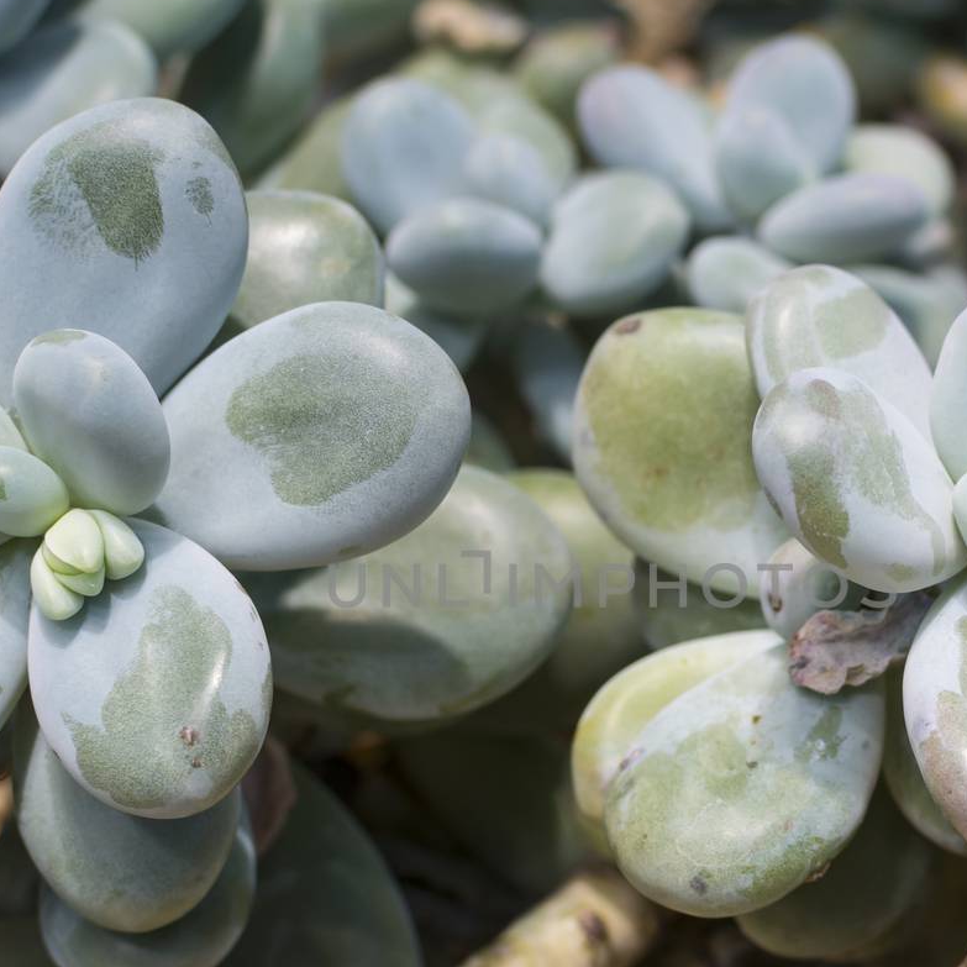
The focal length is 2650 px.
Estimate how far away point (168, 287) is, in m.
0.328
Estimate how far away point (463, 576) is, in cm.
35.9
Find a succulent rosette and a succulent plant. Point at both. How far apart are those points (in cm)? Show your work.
Succulent rosette: pixel (64, 526), depth ≈ 31.5 cm
Succulent plant: pixel (894, 520), depth ≈ 31.9 cm
Offset across the image ≈ 9.9 cm
Depth offset = 31.9 − 31.5 = 0.4 cm
Total distance = √(offset across the image² + depth offset²) = √(9.9² + 0.4²) = 9.9 cm
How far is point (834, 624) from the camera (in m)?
0.339
